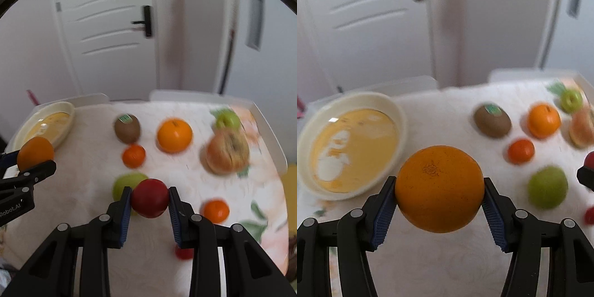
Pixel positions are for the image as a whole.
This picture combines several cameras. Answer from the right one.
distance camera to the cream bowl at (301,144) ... 21.4 centimetres.
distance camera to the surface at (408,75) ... 116.3 centimetres.
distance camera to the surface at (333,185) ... 20.5 centimetres.
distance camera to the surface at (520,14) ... 34.9 centimetres.
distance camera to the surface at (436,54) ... 105.9 centimetres.
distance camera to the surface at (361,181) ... 21.2 centimetres.
